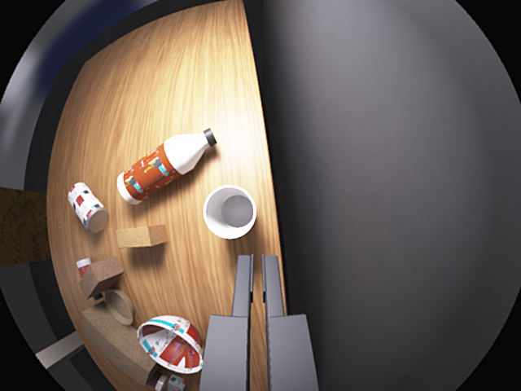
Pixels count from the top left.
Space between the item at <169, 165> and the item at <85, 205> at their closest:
9.7 centimeters
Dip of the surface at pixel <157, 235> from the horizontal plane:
90°
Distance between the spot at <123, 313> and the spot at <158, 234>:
28.0 centimeters
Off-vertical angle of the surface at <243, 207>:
90°
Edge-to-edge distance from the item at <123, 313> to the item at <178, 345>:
5.7 centimeters
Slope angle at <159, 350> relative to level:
75°
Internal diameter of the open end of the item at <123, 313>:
9.4 centimeters
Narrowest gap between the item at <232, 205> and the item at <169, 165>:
7.1 centimeters
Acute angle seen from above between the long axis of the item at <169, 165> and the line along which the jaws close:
28°
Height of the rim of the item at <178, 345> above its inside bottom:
6.9 centimeters
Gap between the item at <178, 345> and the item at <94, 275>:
11.2 centimeters
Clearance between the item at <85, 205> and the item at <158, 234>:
8.4 centimeters
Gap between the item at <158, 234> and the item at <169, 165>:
4.2 centimeters
